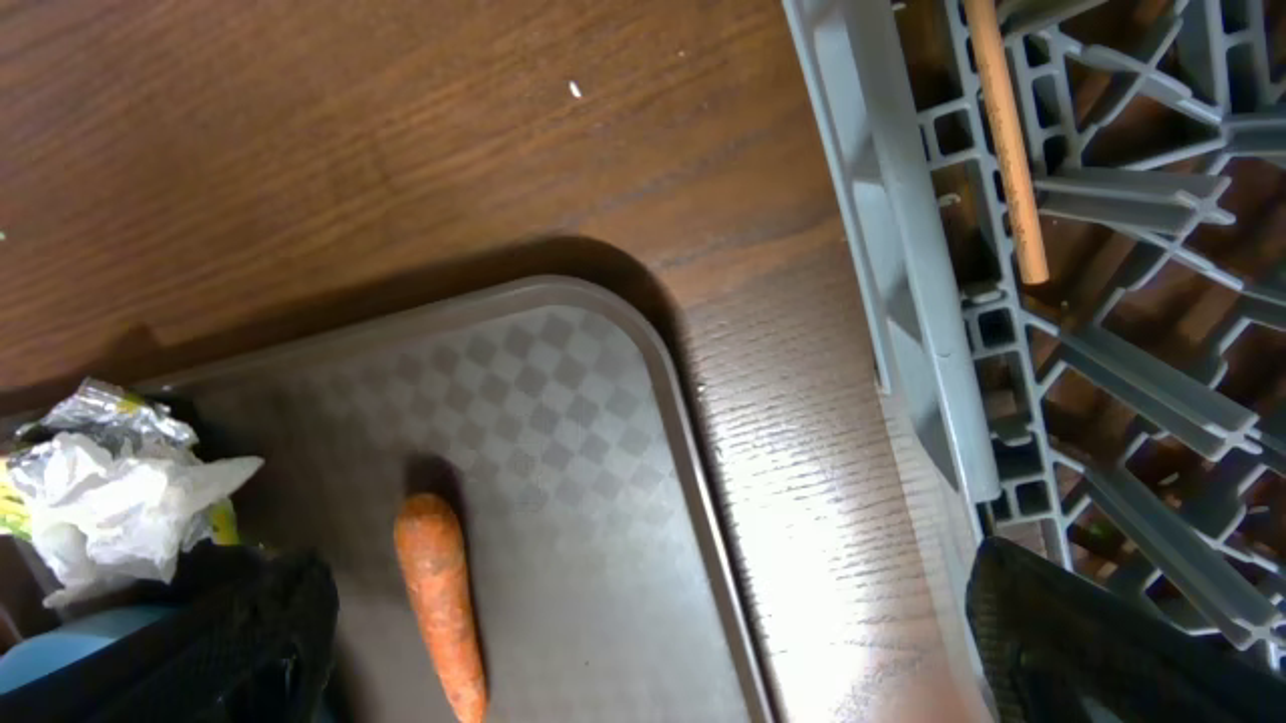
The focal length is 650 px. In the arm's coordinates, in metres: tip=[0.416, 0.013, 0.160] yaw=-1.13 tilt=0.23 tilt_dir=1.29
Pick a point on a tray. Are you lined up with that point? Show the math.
Tray: pixel (511, 382)
Spot straight below the gripper: (715, 330)
Gap right in the image ~ -0.087 m
Gap up in the image ~ -0.027 m
Image right, in the arm's axes = (cos(yaw), sin(yaw)) = (cos(-1.13), sin(-1.13)) = (0.427, -0.904)
Image up, in the arm's axes = (-sin(yaw), cos(yaw)) = (0.904, 0.427)
Move = gap right * image right + gap up * image up = -0.087 * (0.427, -0.904) + (-0.027) * (0.904, 0.427) = (-0.062, 0.067) m
Target = tip + move = (0.416, 0.013) + (-0.062, 0.067) = (0.354, 0.080) m
Length of the move = sqrt((-0.062)**2 + 0.067**2) = 0.091 m
Lined up (within 0.02 m)? 0.091 >= 0.02, so no
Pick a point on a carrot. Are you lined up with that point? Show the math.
Carrot: pixel (426, 529)
Spot straight below the gripper: (715, 330)
Gap right in the image ~ -0.119 m
Gap up in the image ~ -0.088 m
Image right, in the arm's axes = (cos(yaw), sin(yaw)) = (cos(-1.13), sin(-1.13)) = (0.427, -0.904)
Image up, in the arm's axes = (-sin(yaw), cos(yaw)) = (0.904, 0.427)
Move = gap right * image right + gap up * image up = -0.119 * (0.427, -0.904) + (-0.088) * (0.904, 0.427) = (-0.130, 0.070) m
Target = tip + move = (0.416, 0.013) + (-0.130, 0.070) = (0.286, 0.083) m
Length of the move = sqrt((-0.130)**2 + 0.070**2) = 0.148 m
Lined up (within 0.02 m)? 0.148 >= 0.02, so no
